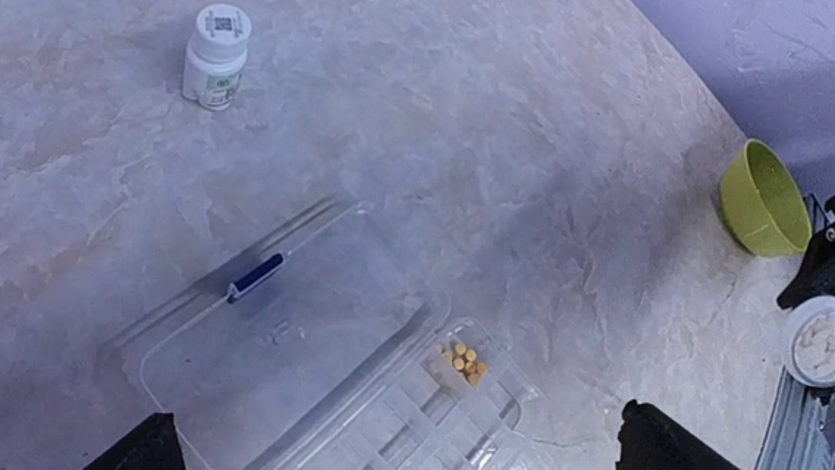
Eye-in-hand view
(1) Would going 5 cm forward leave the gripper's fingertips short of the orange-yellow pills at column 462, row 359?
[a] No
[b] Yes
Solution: b
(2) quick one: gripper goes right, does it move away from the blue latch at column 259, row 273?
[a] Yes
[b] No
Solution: a
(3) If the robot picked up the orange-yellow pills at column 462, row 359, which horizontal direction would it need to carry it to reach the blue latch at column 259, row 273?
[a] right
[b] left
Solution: b
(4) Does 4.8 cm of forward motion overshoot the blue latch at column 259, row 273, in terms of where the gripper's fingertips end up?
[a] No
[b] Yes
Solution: a
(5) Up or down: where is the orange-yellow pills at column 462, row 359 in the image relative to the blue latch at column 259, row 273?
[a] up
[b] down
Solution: b
